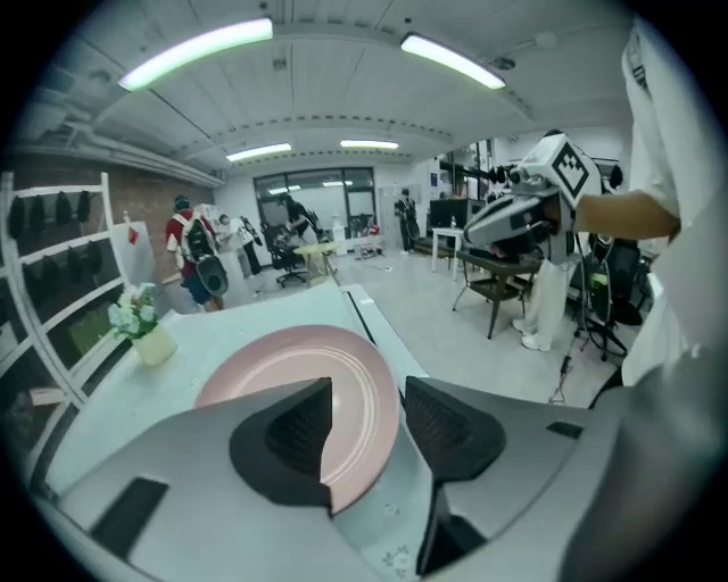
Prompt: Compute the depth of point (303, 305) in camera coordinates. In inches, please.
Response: 18.6 in

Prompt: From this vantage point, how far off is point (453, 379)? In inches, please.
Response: 43.0 in

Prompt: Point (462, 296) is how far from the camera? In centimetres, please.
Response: 214.3 cm

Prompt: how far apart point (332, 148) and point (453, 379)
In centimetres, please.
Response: 517.1 cm

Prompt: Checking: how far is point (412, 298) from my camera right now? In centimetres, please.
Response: 222.7 cm

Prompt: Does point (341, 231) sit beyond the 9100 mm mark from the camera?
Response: no

